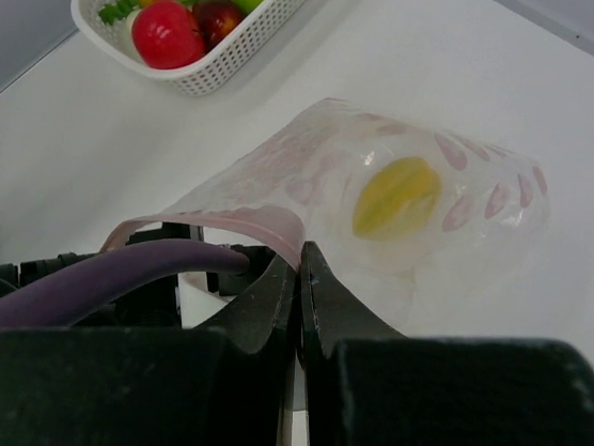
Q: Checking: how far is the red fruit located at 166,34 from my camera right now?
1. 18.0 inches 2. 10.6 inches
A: 1
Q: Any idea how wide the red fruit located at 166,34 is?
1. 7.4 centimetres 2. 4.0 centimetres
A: 1
